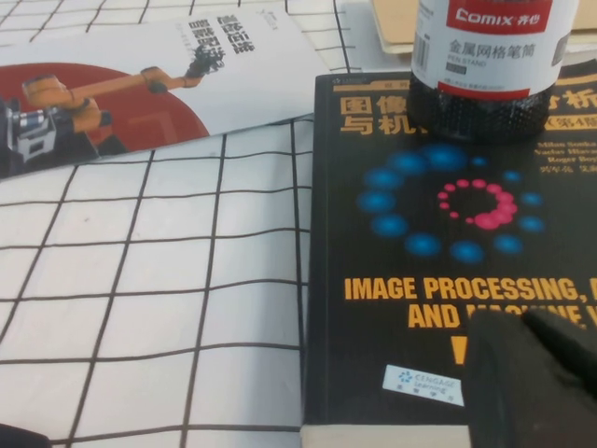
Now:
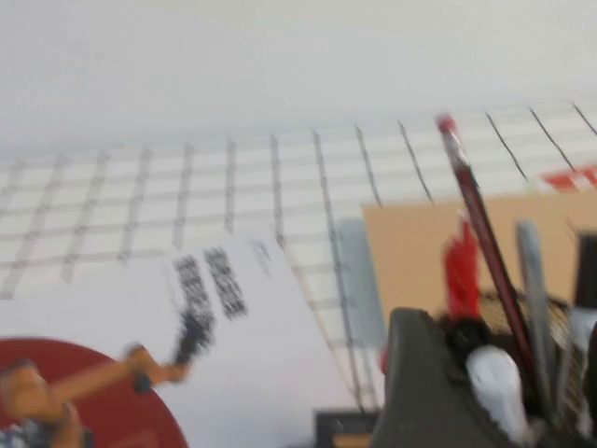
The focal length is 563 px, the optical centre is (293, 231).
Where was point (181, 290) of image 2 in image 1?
[196, 38]
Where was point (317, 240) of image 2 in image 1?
[323, 13]
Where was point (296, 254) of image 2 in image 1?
[302, 20]
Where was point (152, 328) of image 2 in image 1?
[167, 59]
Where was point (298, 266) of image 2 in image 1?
[304, 27]
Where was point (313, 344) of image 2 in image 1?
[316, 68]
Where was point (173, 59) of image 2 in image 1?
out of view
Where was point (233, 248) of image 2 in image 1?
[244, 16]
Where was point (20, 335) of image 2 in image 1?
[43, 61]
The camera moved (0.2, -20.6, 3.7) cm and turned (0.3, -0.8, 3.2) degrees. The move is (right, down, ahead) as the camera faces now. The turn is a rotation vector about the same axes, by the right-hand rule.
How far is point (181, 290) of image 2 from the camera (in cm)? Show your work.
Match in image 1: (196, 38)
Lens distortion: small
Without the rotation = (196, 38) rotated by (-0.3, 0.8, -3.2) degrees = (194, 47)
Shift in y = 47 - 290 = -243 px
Pixels from centre = 47 - 231 = -184 px
Depth = (focal length * move down - pixels from centre * move ahead) / shift = (563 * (-20.6) - (-184) * 3.7) / (-243) = (-11597.8 - (-680.8)) / (-243) = -10917 / (-243) = 44.9 cm
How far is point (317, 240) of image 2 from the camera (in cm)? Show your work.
Match in image 1: (323, 13)
Lens distortion: small
Without the rotation = (323, 13) rotated by (-0.3, 0.8, -3.2) degrees = (319, 15)
Shift in y = 15 - 240 = -225 px
Pixels from centre = 15 - 231 = -216 px
Depth = (focal length * move down - pixels from centre * move ahead) / shift = (563 * (-20.6) - (-216) * 3.7) / (-225) = (-11597.8 - (-799.2)) / (-225) = -10798.6 / (-225) = 48.0 cm
